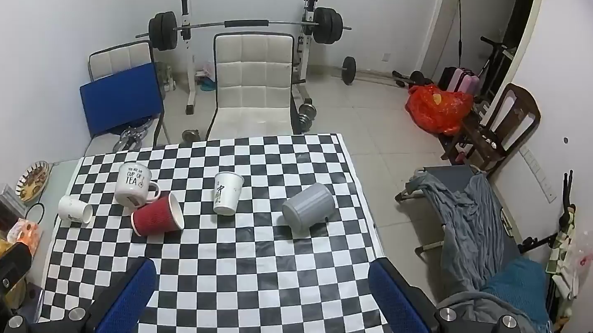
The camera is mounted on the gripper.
### If the white mug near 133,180 were shoved straight away from the white paper cup near 227,186, which way would it slide in the camera's view, right or left?
Left

### One statement says the white mug is right of the image centre; another says it is left. Which should be rejected, the first or the second?
The first

### If the photo were rotated a quarter turn clockwise, would the red ribbed paper cup near 161,216 end up nearer the top or bottom?
Top

### Which half of the frame is the worse place to drop a tool that must not touch the red ribbed paper cup near 161,216, right or left?
Left

